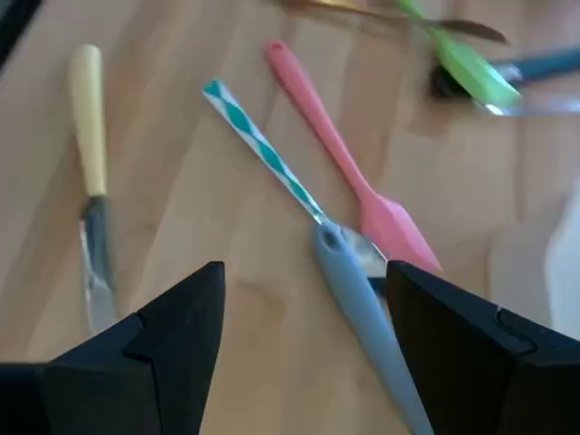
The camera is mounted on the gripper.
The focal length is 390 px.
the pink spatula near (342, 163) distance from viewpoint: 11 inches
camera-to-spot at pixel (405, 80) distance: 12 inches
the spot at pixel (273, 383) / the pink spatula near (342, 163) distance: 6 inches
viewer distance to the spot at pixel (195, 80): 11 inches
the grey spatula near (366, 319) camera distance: 9 inches
